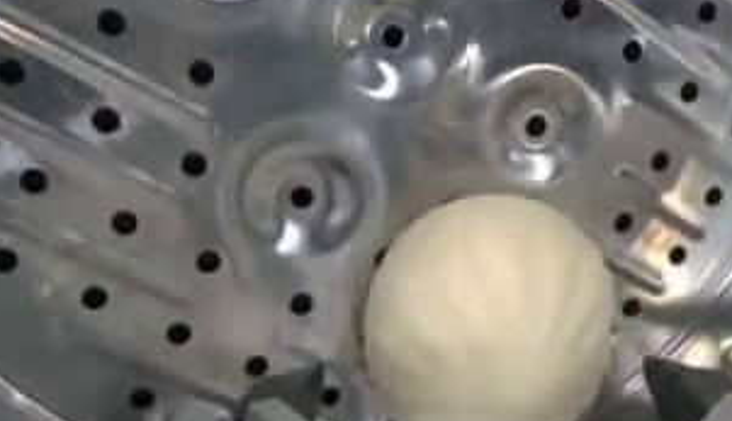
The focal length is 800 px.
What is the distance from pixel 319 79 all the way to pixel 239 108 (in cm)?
2.3

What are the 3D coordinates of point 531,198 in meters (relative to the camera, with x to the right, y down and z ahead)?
(0.051, -0.004, 0.241)

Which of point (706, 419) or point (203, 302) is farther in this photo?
point (203, 302)

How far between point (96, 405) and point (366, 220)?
0.091 metres

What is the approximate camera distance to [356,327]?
261 millimetres

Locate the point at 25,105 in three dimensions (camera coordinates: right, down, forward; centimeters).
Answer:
(-8.5, -2.7, 21.2)

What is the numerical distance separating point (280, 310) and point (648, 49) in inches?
5.32

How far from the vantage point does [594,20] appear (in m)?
0.230

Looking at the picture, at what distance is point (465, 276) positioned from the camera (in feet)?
0.770

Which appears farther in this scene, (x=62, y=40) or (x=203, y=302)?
(x=203, y=302)

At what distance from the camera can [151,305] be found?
0.232 metres

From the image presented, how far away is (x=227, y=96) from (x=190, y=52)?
14 mm

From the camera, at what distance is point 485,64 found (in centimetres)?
22.7

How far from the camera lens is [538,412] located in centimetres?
23.1

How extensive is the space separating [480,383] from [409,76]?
0.295 feet

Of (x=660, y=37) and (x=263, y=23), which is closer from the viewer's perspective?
(x=263, y=23)

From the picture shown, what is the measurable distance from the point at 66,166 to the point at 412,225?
0.093m

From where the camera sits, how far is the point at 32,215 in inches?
8.66

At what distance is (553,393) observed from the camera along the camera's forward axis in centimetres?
23.1

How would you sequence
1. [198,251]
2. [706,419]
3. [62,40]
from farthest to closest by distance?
[198,251]
[62,40]
[706,419]

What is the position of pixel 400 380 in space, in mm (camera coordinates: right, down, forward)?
(11, 51, 240)

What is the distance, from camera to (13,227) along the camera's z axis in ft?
0.719

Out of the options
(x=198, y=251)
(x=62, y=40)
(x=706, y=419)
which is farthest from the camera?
(x=198, y=251)
